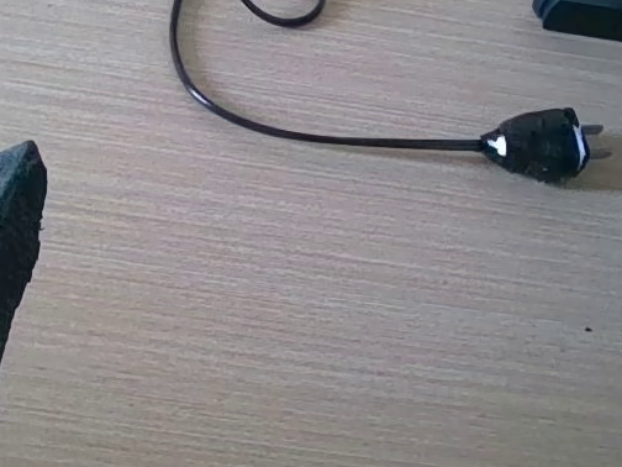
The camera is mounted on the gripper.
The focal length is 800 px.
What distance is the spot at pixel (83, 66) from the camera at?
14.5 inches
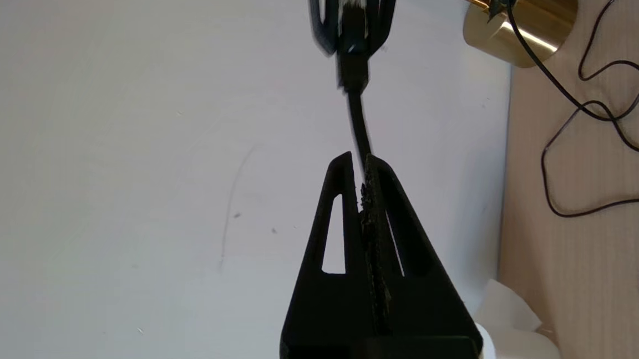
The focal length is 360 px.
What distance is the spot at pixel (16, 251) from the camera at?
14.3 inches
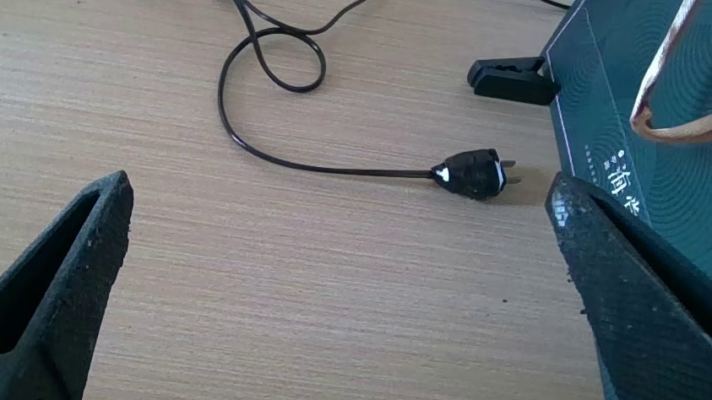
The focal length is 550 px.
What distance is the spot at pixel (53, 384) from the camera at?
2.9 inches
